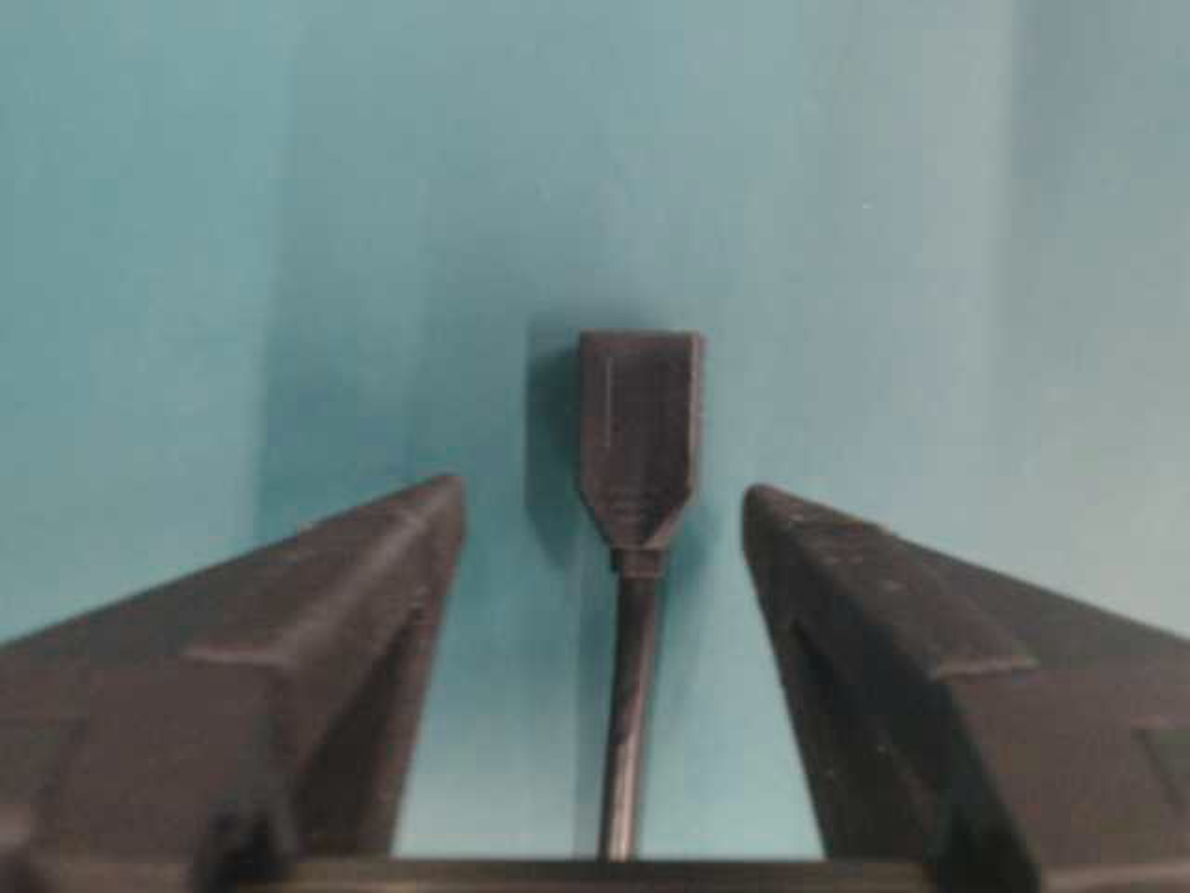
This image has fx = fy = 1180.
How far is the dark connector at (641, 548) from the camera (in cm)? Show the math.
Real span ≈ 6.8 cm
Endpoints: (641, 332), (641, 778)
Apparent span = 778 - 332 = 446 px
Distance from the camera = focal length · real span / apparent span = 1180 · 6.8 / 446 = 18.0 cm
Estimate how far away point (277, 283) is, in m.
0.18
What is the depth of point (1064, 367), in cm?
18.5
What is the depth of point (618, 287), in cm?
18.2
